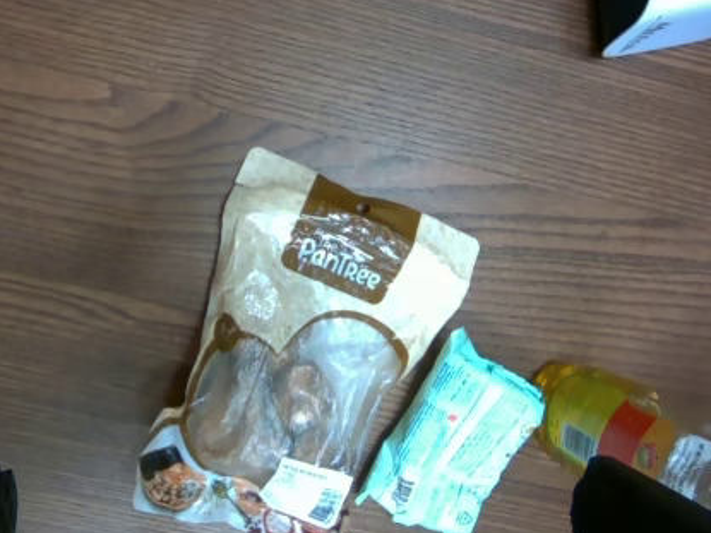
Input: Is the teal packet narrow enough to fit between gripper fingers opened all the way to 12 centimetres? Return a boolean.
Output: true
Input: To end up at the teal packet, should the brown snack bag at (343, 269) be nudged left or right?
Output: right
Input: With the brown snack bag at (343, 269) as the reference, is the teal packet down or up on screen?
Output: down
